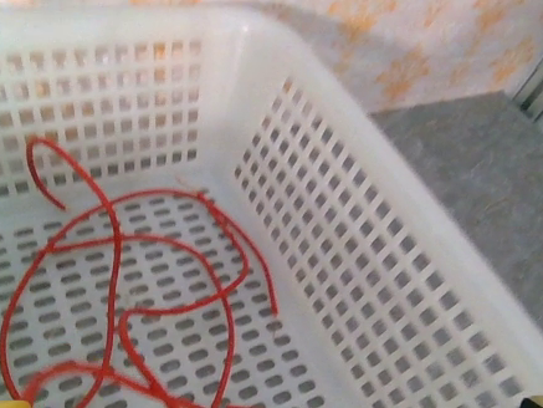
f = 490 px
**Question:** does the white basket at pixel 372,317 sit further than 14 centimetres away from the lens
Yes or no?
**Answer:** yes

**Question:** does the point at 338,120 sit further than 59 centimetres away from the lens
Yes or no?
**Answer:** no

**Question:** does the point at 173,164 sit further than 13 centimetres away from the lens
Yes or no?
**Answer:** yes

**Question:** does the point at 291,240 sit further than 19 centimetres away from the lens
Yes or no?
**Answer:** yes

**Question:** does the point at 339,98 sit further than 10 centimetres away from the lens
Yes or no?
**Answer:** yes

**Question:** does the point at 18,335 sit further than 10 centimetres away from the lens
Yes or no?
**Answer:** yes

